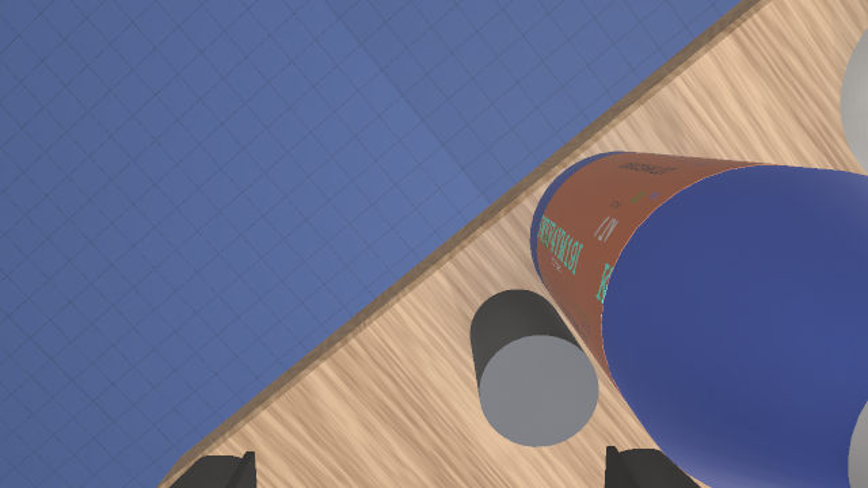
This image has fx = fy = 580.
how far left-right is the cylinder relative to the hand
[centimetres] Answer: right 2.8
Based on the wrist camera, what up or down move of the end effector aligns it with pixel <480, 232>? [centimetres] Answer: up 1.9
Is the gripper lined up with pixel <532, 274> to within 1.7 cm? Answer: no
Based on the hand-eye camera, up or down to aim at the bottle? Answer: up
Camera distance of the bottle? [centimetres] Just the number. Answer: 8.5
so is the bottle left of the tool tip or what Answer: no
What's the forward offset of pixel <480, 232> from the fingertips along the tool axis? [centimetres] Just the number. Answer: 11.9
